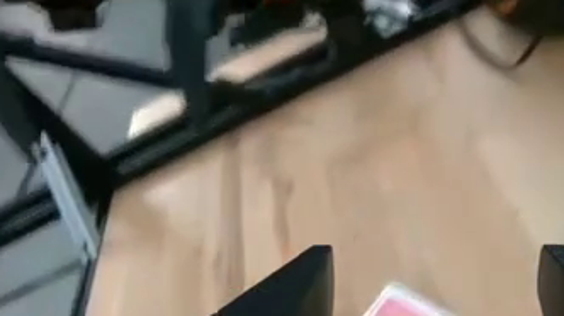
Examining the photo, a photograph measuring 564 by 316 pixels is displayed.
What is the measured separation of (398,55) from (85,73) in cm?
34.2

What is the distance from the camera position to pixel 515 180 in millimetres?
412

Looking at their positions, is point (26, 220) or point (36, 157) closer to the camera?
point (36, 157)

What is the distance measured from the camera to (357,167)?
525mm

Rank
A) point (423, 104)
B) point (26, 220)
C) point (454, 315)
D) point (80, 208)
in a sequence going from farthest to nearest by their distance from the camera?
point (26, 220) > point (80, 208) > point (423, 104) > point (454, 315)

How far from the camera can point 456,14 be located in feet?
2.007

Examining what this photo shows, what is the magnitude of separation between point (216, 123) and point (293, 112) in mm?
98

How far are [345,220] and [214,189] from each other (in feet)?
0.629

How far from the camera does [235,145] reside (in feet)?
2.199

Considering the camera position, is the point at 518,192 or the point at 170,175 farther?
the point at 170,175

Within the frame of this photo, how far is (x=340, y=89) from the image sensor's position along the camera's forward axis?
640mm

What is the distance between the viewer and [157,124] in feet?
2.489

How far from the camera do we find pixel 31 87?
654 mm

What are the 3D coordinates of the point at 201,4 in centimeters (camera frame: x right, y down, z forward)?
(-3.3, -6.5, 24.2)

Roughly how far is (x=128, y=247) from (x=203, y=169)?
0.118 m

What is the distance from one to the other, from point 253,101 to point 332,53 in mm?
109

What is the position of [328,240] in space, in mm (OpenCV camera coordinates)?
(42, 72, 476)

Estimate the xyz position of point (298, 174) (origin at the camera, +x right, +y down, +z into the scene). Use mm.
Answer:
(18, 17, 566)

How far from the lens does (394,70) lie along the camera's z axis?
0.607m

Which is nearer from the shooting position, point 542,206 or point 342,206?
point 542,206

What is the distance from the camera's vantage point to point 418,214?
1.446 feet

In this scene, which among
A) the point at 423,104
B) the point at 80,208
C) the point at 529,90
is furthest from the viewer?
the point at 80,208

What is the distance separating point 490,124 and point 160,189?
0.396m
